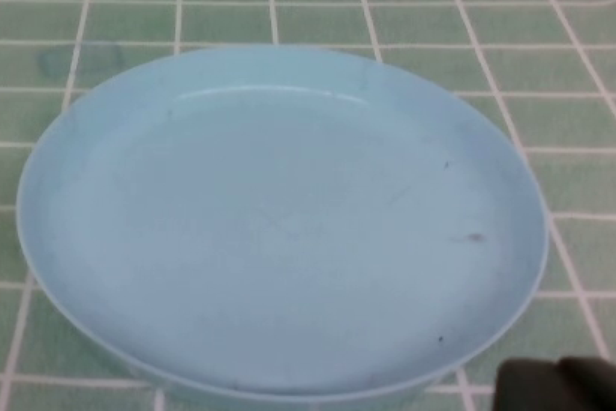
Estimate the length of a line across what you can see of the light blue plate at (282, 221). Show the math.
Physical size ≈ 18.8 cm
Edge pixels: (17, 225), (546, 225)
Size in the image = 546 − 17 = 529 px
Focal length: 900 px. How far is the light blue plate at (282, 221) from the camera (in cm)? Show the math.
Depth = focal length × physical size ÷ size in the image = 900 × 18.8 ÷ 529 = 32.0 cm
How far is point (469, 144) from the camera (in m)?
0.36
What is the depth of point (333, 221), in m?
0.34
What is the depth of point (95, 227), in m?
0.34
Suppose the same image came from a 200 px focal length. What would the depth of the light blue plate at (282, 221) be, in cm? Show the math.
Depth = focal length × physical size ÷ size in the image = 200 × 18.8 ÷ 529 = 7.1 cm
